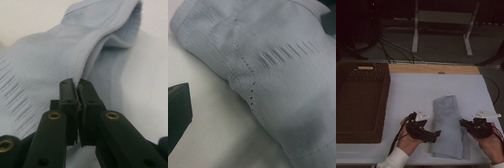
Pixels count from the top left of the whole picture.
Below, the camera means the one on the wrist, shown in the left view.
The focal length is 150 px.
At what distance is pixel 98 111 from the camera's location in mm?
80

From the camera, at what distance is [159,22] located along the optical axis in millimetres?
262

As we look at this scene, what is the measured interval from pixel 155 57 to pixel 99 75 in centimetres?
8.3

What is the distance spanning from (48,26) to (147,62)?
16.5 centimetres

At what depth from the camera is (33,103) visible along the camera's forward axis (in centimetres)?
11.8

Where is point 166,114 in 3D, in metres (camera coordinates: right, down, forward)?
(0.090, 0.034, 0.186)

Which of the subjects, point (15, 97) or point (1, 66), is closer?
point (15, 97)

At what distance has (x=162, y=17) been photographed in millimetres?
268

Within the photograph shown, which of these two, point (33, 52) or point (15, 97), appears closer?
point (15, 97)

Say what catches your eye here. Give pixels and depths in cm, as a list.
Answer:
- garment (16, 80): 13.2 cm

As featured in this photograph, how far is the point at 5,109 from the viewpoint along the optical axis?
12.2 cm

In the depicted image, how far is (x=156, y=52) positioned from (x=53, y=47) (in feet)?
0.501

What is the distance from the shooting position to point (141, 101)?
0.632ft

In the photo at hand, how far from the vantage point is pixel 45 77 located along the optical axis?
128 mm

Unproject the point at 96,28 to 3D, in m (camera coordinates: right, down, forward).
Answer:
(0.013, -0.063, 0.177)

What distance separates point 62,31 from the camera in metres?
0.177

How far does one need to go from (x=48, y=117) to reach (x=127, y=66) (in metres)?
0.170
